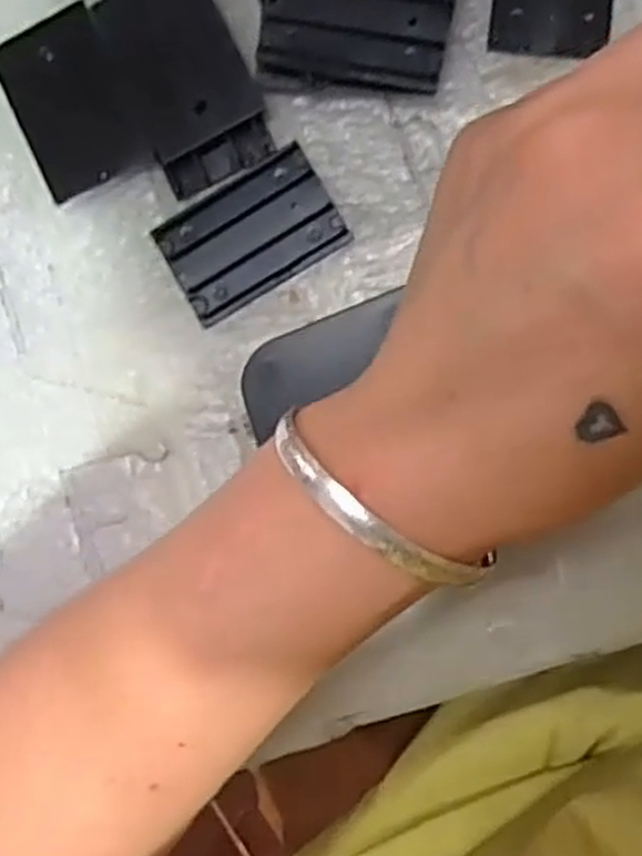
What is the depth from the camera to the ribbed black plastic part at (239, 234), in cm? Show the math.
Opposite edges: (175, 282), (327, 190)
True span across the view ≈ 5.5 cm
Span in pixels = sqrt((327 - 175)^2 + (282 - 190)^2) = 178 px
Focal length ≈ 860 px
Depth = focal length * true span / span in pixels = 860 * 5.5 / 178 = 26.6 cm
